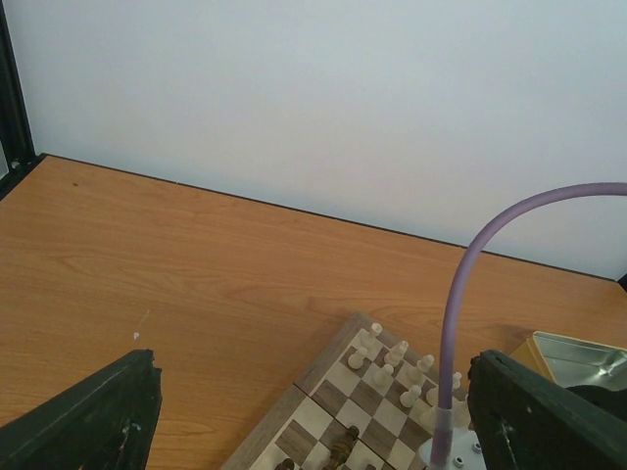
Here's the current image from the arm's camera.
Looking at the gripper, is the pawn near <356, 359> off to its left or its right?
right

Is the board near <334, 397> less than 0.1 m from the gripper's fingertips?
No

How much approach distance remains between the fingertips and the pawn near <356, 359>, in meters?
0.260

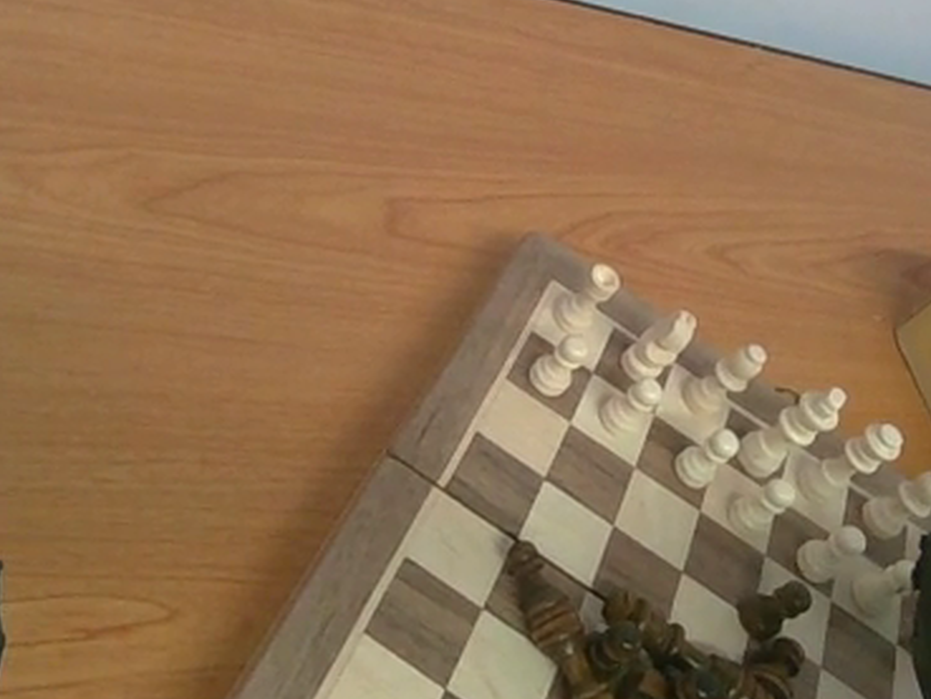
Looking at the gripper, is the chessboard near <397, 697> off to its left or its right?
left

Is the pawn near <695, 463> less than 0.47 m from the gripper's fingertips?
Yes

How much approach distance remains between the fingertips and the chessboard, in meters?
0.137

